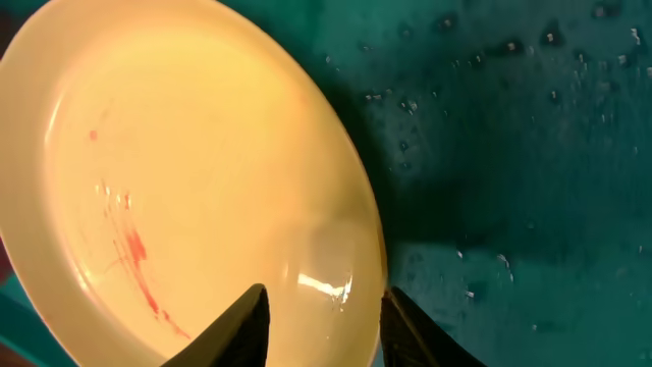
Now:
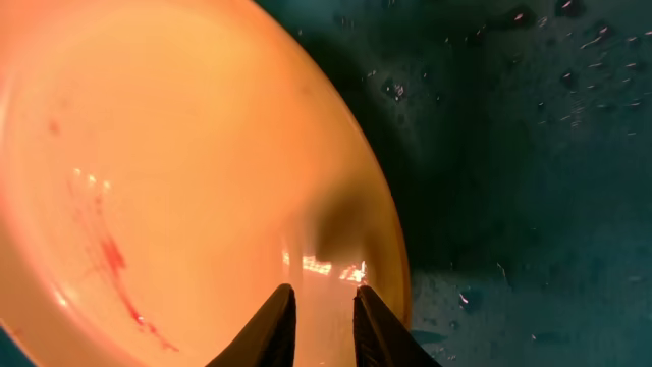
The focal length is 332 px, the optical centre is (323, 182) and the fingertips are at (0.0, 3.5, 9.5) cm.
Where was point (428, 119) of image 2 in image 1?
[438, 131]
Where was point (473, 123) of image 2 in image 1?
[476, 134]
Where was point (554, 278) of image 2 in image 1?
[552, 271]
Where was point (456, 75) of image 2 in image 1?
[461, 93]
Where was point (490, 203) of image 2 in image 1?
[493, 202]
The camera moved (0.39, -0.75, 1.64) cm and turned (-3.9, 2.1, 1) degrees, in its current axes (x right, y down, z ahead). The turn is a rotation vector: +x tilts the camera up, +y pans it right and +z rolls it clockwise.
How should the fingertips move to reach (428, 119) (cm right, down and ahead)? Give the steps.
Match in image 1: (438, 131)
Lens distortion: small
Corrected for the turn = (438, 131) rotated by (3.9, -2.1, -1) degrees = (425, 106)
Shift in y = 106 - 119 = -13 px
Pixels from centre = 106 - 182 = -76 px
Depth = (focal length * move down - pixels from centre * move ahead) / shift = (332 * (-0.75) - (-76) * 1.64) / (-13) = (-249 - (-124.64)) / (-13) = -124.36 / (-13) = 9.6 cm
Right of the camera = (x - centre x) * depth / focal length = (428 - 323) * 9.6 / 332 = 3.0 cm
Down from the camera = (y - centre y) * depth / focal length = (119 - 182) * 9.6 / 332 = -1.8 cm
Offset = (right, down, depth) - fingertips = (3.0, -1.8, 9.6) - (0.0, 3.5, 9.5) = (3.0, -5.3, 0.1) cm
Between the fingers? no
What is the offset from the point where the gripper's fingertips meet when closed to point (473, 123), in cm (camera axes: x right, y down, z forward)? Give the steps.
Match in image 1: (476, 134)
Lens distortion: small
Corrected for the turn = (476, 134) rotated by (3.9, -2.1, -1) degrees = (462, 109)
Shift in y = 109 - 123 = -14 px
Pixels from centre = 109 - 182 = -73 px
Depth = (focal length * move down - pixels from centre * move ahead) / shift = (332 * (-0.75) - (-73) * 1.64) / (-14) = (-249 - (-119.72)) / (-14) = -129.28 / (-14) = 9.2 cm
Right of the camera = (x - centre x) * depth / focal length = (473 - 323) * 9.2 / 332 = 4.2 cm
Down from the camera = (y - centre y) * depth / focal length = (123 - 182) * 9.2 / 332 = -1.6 cm
Offset = (right, down, depth) - fingertips = (4.2, -1.6, 9.2) - (0.0, 3.5, 9.5) = (4.2, -5.1, -0.3) cm
Between the fingers? no
